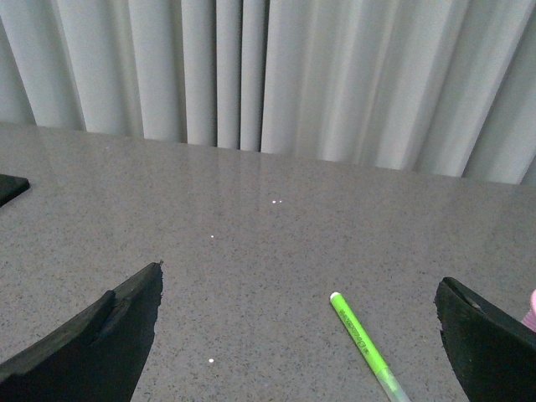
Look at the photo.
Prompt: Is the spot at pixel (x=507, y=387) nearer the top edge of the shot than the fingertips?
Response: No.

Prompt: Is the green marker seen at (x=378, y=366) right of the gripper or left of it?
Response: Right, no doubt.

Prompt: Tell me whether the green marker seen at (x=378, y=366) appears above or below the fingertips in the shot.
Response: In the shot, the green marker seen at (x=378, y=366) is below the fingertips.

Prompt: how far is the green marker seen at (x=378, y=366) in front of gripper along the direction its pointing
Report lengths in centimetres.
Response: Close to 11.8 centimetres.

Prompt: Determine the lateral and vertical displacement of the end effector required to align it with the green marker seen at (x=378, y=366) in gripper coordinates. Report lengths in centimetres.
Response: Move 9.6 centimetres right and 21.8 centimetres down.

